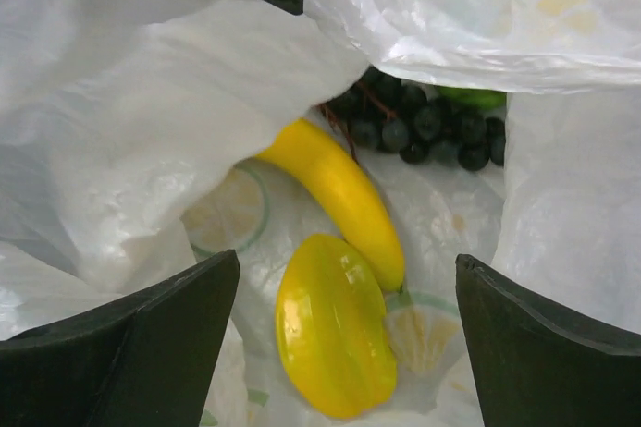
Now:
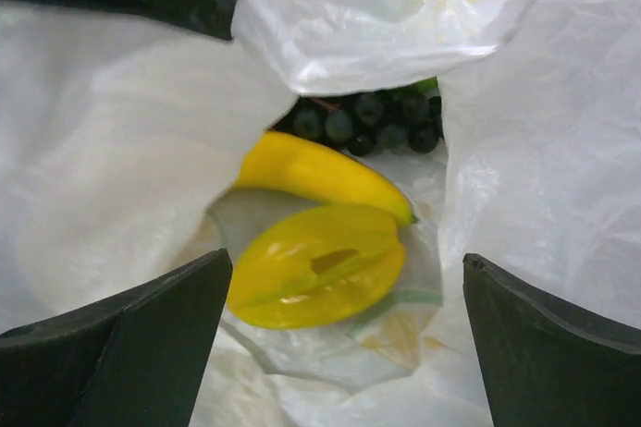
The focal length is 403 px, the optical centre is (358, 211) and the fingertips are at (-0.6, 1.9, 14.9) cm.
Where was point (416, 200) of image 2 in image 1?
[452, 211]
